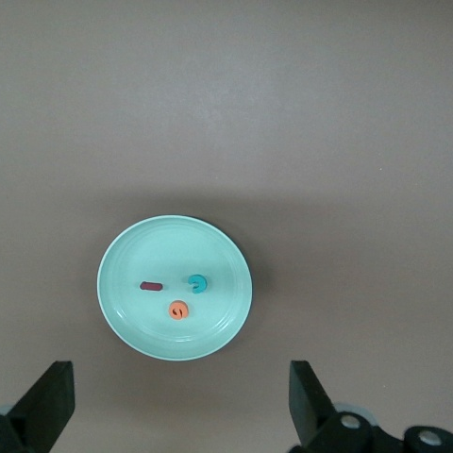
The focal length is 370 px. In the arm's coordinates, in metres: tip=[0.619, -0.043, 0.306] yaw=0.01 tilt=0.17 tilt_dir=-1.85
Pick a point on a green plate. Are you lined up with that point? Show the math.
Green plate: pixel (163, 249)
Spot straight below the gripper: (209, 217)
Offset right in the picture ≈ -0.060 m
Offset up in the picture ≈ -0.041 m
Picture right, in the arm's axes = (cos(yaw), sin(yaw)) = (cos(0.01), sin(0.01)) = (1.000, 0.010)
Picture up, in the arm's axes = (-sin(yaw), cos(yaw)) = (-0.010, 1.000)
Move = offset right * picture right + offset up * picture up = -0.060 * (1.000, 0.010) + (-0.041) * (-0.010, 1.000) = (-0.060, -0.042) m
Goal = tip + move = (0.619, -0.043) + (-0.060, -0.042) = (0.559, -0.085) m
Distance to move = sqrt((-0.060)^2 + (-0.042)^2) = 0.073 m
Lined up (within 0.02 m)? 0.073 >= 0.02, so no
